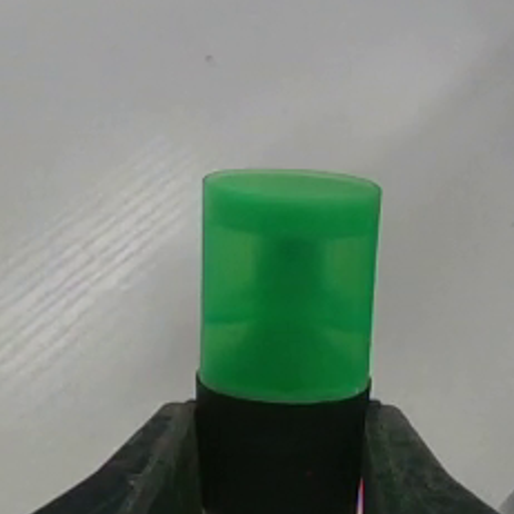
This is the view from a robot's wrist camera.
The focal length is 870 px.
1. Is the breadth of the bright green cap smaller than 4.7 centimeters?
Yes
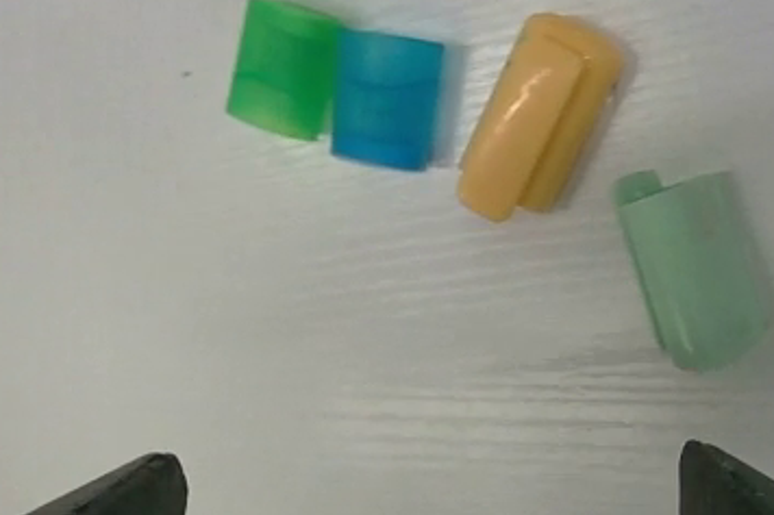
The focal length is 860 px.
2. Is the breadth of the green cap near (288, 55) smaller than 6 centimeters?
Yes
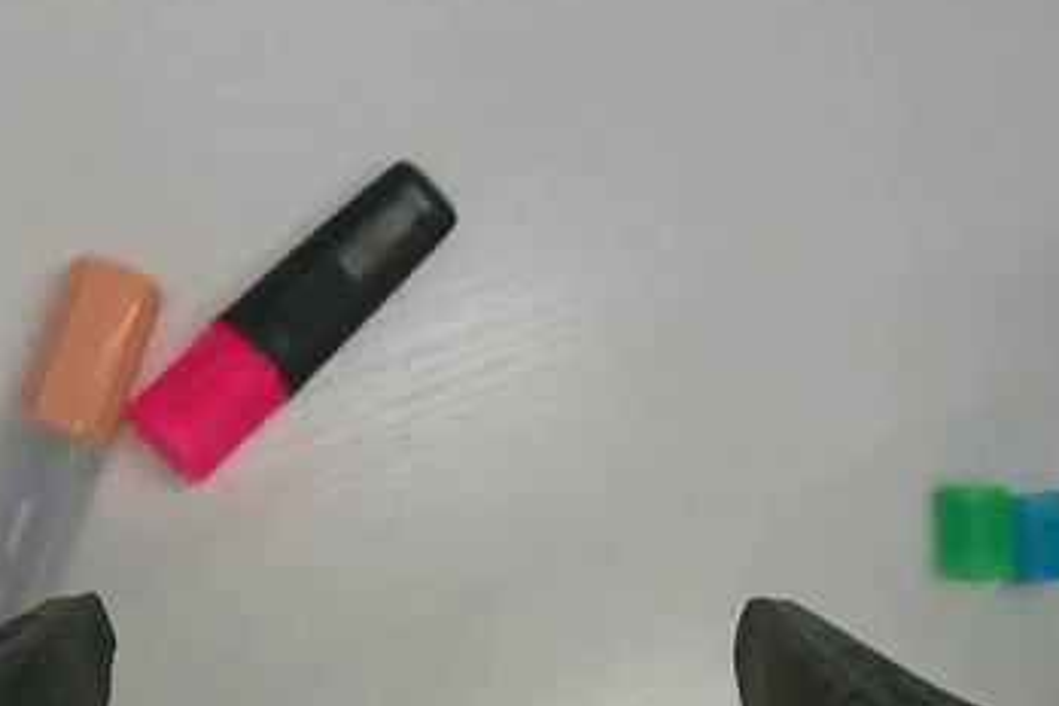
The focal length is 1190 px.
3. Is the breadth of the highlighter near (321, 293) smaller than 6 centimeters?
Yes
